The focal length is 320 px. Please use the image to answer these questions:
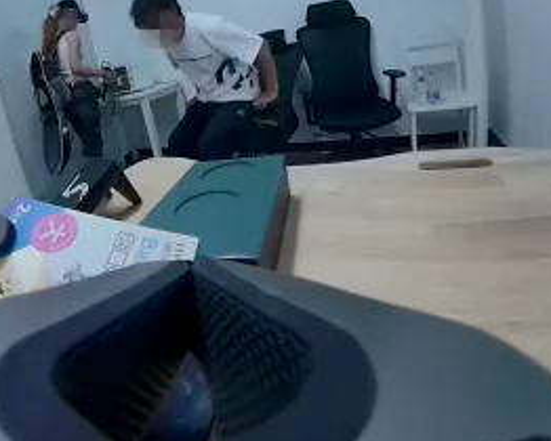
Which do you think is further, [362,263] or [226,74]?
[226,74]

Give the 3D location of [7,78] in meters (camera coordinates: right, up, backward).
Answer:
(-2.083, 0.977, -1.733)

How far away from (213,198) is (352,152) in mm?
2050

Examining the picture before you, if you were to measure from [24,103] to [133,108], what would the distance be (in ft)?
3.640

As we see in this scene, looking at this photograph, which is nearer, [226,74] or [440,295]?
[440,295]

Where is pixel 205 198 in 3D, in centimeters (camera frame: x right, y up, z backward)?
(-8.5, 2.5, -38.8)

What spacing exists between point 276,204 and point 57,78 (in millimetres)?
2042

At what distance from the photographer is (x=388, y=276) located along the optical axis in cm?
34.1

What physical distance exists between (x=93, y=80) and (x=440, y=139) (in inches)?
103.01

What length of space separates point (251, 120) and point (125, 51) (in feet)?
6.142

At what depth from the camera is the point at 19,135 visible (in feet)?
6.442

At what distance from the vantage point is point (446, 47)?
1876mm

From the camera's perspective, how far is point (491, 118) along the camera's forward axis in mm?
1947

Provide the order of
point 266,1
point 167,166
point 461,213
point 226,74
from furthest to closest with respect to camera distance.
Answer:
point 266,1, point 226,74, point 167,166, point 461,213

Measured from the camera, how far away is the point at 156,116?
2.773m

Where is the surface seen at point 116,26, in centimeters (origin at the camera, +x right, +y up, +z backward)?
(-150.3, 182.1, -238.3)

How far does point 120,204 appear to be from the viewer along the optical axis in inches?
21.67

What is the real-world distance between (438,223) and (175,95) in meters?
2.710

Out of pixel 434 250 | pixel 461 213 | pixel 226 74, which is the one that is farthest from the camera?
pixel 226 74

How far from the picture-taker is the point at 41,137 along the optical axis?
2144mm

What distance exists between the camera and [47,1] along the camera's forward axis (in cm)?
183.1

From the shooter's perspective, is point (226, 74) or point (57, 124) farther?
point (57, 124)

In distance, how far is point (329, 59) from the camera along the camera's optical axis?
6.602ft
